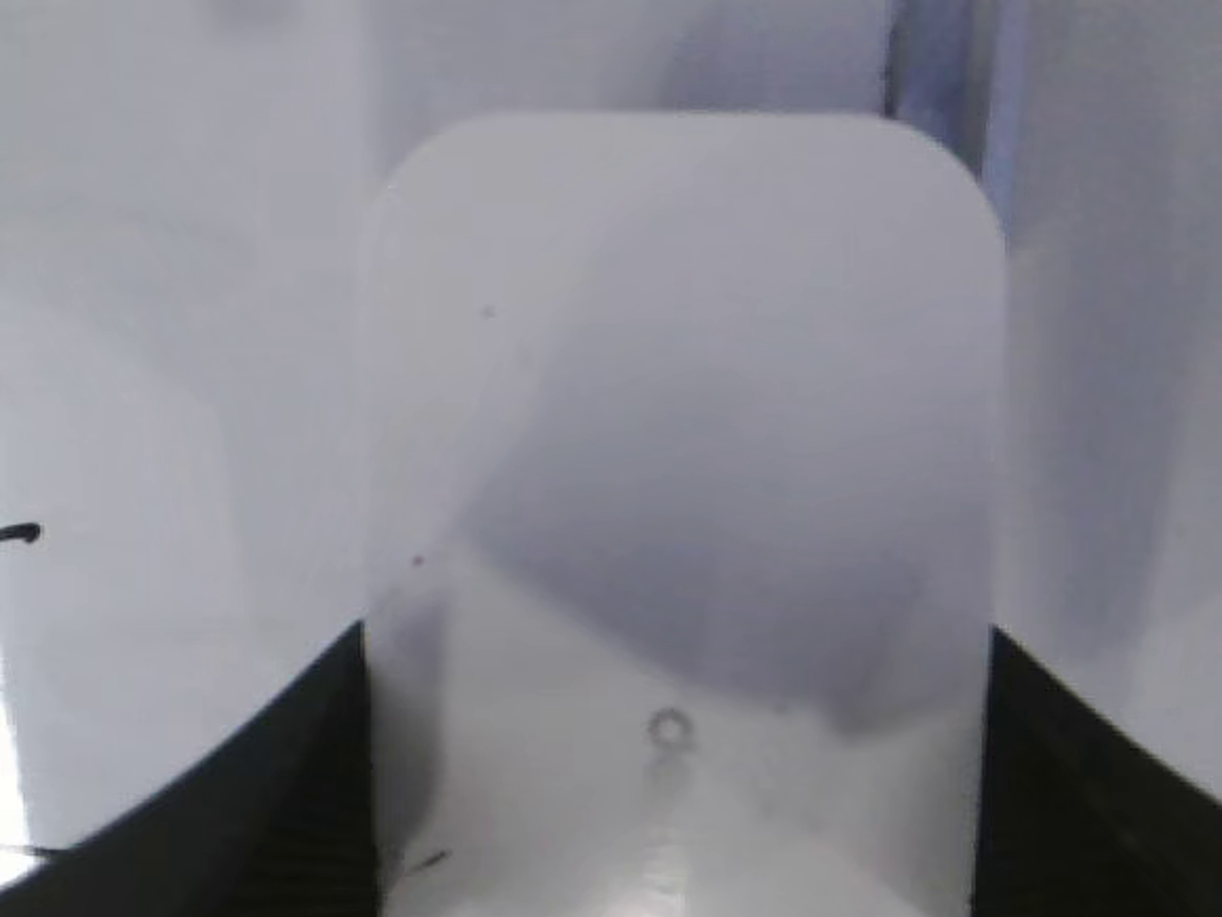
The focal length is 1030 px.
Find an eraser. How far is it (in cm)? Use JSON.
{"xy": [675, 424], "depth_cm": 9.5}
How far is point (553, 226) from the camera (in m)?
0.093
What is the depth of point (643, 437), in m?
0.095
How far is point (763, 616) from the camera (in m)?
0.097
